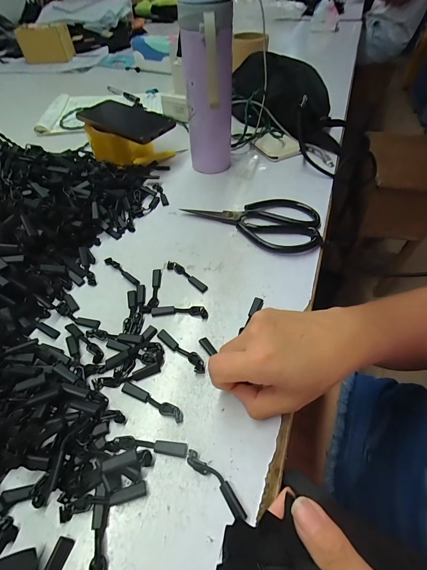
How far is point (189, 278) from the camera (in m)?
0.308
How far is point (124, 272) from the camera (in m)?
0.317
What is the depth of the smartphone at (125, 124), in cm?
43.5
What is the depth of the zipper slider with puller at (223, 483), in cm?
19.4
